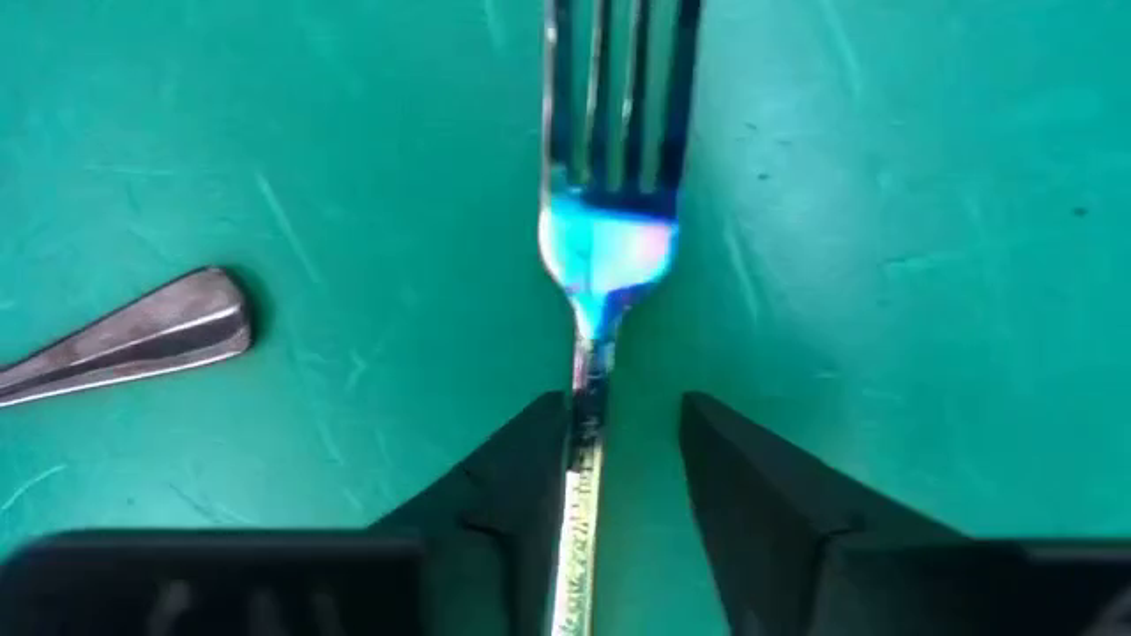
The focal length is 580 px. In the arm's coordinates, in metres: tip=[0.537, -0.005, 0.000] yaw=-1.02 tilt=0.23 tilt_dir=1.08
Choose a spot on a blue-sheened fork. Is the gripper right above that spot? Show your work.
Blue-sheened fork: pixel (608, 248)
Going straight down, the gripper lands at: (624, 418)
Gap right in the image: about -0.003 m
Gap up in the image: about 0.032 m
Image right, in the arm's axes = (cos(yaw), sin(yaw)) = (cos(-1.02), sin(-1.02)) = (0.523, -0.852)
Image up, in the arm's axes = (-sin(yaw), cos(yaw)) = (0.852, 0.523)
Move = gap right * image right + gap up * image up = -0.003 * (0.523, -0.852) + 0.032 * (0.852, 0.523) = (0.026, 0.019) m
New position = tip + move = (0.537, -0.005) + (0.026, 0.019) = (0.563, 0.014) m
Length of the move = sqrt(0.026^2 + 0.019^2) = 0.032 m
Lined up (within 0.02 m)? 0.032 >= 0.02, so no
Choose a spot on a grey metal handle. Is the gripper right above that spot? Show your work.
Grey metal handle: pixel (151, 333)
Going straight down, the gripper lands at: (624, 418)
Gap right in the image: about -0.089 m
Gap up in the image: about 0.016 m
Image right, in the arm's axes = (cos(yaw), sin(yaw)) = (cos(-1.02), sin(-1.02)) = (0.523, -0.852)
Image up, in the arm's axes = (-sin(yaw), cos(yaw)) = (0.852, 0.523)
Move = gap right * image right + gap up * image up = -0.089 * (0.523, -0.852) + 0.016 * (0.852, 0.523) = (-0.033, 0.084) m
New position = tip + move = (0.537, -0.005) + (-0.033, 0.084) = (0.504, 0.079) m
Length of the move = sqrt((-0.033)^2 + 0.084^2) = 0.090 m
Lined up (within 0.02 m)? 0.090 >= 0.02, so no
